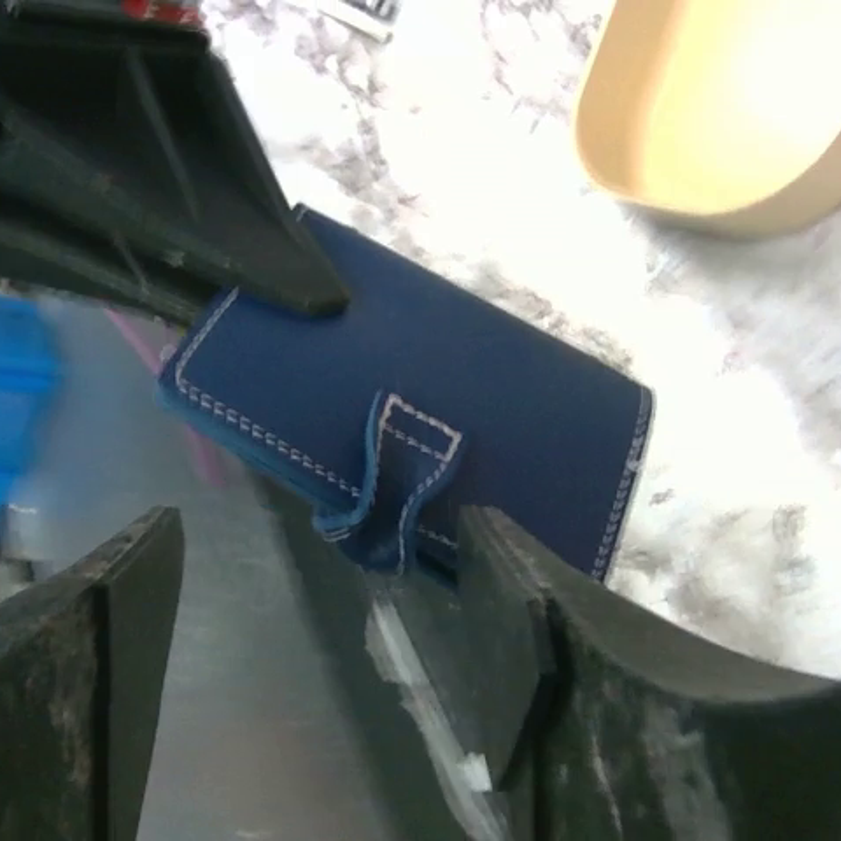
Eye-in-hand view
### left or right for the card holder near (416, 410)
right

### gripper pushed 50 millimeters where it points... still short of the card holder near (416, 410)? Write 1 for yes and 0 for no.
0

